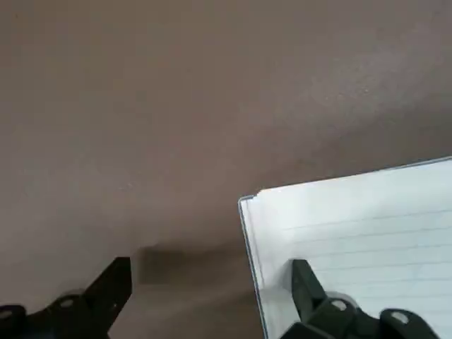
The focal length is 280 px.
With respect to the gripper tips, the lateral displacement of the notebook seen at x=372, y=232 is 8 centimetres to the right.
